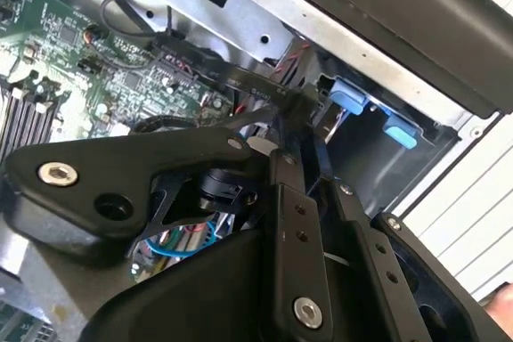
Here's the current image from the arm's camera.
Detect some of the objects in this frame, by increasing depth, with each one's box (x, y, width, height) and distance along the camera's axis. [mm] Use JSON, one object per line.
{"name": "blue plastic latch", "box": [329, 79, 39, 36], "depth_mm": 157}
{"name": "blue plastic latch", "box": [383, 115, 35, 35], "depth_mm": 162}
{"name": "blue cable", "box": [145, 221, 71, 37], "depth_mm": 249}
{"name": "black cable", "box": [83, 29, 81, 42], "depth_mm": 272}

